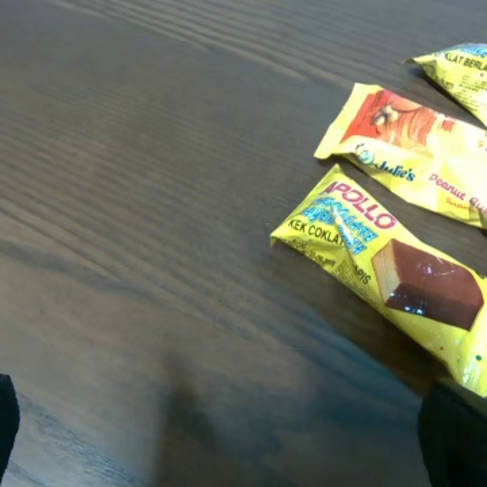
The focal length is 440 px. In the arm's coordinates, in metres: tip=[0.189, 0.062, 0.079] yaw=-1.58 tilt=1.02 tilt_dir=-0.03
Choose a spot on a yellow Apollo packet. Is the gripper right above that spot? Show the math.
Yellow Apollo packet: at (430, 295)
Going straight down, the gripper lands at: (204, 454)
Offset right in the picture: about 0.092 m
Offset up in the picture: about 0.058 m
Picture right, in the arm's axes = (cos(yaw), sin(yaw)) = (cos(-1.58), sin(-1.58)) = (-0.009, -1.000)
Picture up, in the arm's axes = (-sin(yaw), cos(yaw)) = (1.000, -0.009)
Move = offset right * picture right + offset up * picture up = 0.092 * (-0.009, -1.000) + 0.058 * (1.000, -0.009) = (0.057, -0.093) m
New position = tip + move = (0.189, 0.062) + (0.057, -0.093) = (0.246, -0.031) m
Length of the move = sqrt(0.057^2 + (-0.093)^2) = 0.109 m
Lined up (within 0.02 m)? 0.109 >= 0.02, so no
